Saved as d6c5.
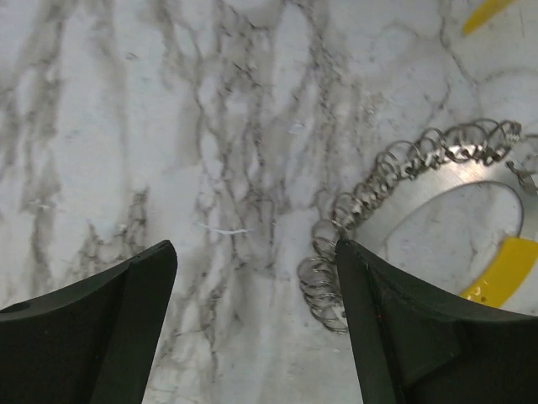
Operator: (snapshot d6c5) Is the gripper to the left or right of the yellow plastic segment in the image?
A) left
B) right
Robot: A
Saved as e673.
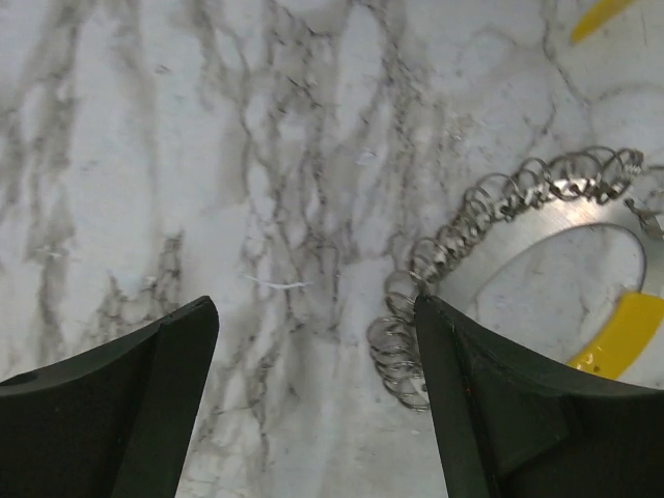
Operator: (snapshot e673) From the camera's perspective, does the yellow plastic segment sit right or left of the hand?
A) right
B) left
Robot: A
